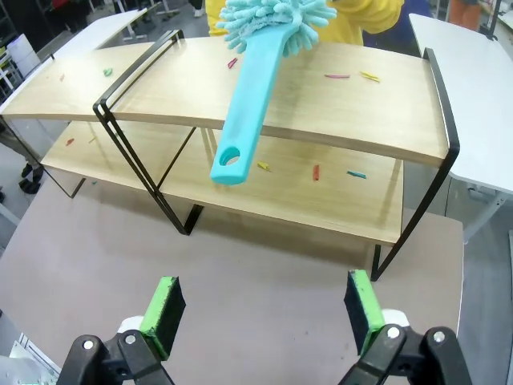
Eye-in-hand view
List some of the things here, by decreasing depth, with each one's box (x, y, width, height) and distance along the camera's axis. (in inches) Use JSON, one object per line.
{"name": "white table", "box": [410, 14, 103, 229], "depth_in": 32.9}
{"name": "wooden shelf", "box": [42, 122, 149, 68], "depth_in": 23.2}
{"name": "white table", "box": [0, 182, 463, 203], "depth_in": 20.4}
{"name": "wooden shelf", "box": [161, 129, 242, 116], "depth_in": 16.8}
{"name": "wooden shelf", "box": [3, 37, 445, 129], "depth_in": 11.2}

